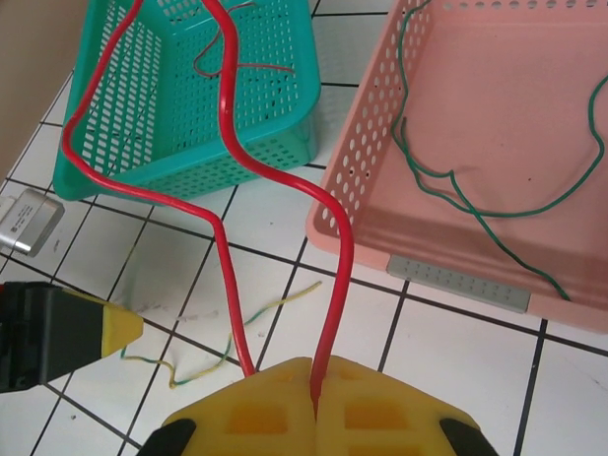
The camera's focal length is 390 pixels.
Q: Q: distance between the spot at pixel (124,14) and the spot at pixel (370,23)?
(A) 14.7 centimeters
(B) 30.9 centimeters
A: (B)
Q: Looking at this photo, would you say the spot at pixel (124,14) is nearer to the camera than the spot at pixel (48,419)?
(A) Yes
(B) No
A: (B)
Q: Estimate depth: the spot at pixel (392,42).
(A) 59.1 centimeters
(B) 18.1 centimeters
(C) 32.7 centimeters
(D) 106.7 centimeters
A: (C)
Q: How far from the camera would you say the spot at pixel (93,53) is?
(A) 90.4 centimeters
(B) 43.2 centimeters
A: (B)
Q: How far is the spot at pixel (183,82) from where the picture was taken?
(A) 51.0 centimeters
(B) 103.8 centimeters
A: (A)
